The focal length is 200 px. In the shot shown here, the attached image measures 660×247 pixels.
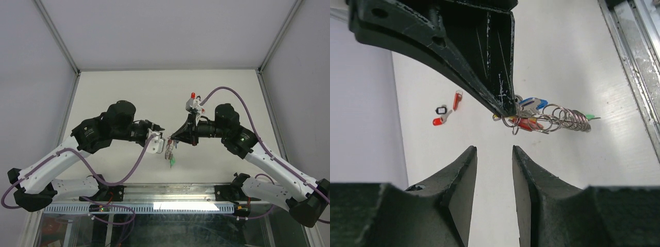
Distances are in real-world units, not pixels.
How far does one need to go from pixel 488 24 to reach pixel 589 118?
304 millimetres

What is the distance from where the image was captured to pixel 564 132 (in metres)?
0.408

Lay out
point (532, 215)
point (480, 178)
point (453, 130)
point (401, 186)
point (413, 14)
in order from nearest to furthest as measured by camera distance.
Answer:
1. point (532, 215)
2. point (413, 14)
3. point (480, 178)
4. point (453, 130)
5. point (401, 186)

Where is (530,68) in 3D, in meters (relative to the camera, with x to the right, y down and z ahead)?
(0.079, -0.130, 0.457)

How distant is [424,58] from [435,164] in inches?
20.80

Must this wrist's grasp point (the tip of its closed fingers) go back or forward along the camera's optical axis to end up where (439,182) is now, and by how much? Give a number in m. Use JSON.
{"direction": "back", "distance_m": 0.070}

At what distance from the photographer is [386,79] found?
30.91 inches

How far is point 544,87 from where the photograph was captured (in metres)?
0.435

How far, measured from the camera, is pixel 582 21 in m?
0.397

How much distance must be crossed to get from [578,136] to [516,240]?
0.276m

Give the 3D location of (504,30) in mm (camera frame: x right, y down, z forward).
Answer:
(8, -76, 159)

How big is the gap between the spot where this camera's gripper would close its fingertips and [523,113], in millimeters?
51

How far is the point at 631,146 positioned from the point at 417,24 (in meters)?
0.371

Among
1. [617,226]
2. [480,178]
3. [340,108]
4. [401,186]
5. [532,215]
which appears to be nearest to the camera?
[617,226]

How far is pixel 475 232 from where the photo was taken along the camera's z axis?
52.7 cm

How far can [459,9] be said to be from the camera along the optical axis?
0.433 ft

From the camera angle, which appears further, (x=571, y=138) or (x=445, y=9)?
(x=571, y=138)

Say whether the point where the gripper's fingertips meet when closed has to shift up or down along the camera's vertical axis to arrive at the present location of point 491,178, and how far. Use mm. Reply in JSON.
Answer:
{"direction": "down", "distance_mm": 115}

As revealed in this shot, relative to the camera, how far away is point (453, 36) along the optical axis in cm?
13.7

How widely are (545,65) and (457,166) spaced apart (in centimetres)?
38.8

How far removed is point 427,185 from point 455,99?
0.519m

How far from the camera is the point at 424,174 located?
25.89 inches

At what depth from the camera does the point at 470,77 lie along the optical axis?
14.5cm

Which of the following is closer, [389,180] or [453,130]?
[453,130]

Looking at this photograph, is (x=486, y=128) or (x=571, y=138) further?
(x=486, y=128)

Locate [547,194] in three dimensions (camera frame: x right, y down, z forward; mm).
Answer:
(16, 22, 64)

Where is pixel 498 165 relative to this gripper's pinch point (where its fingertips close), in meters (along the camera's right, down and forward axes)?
(0.009, 0.079, 0.344)
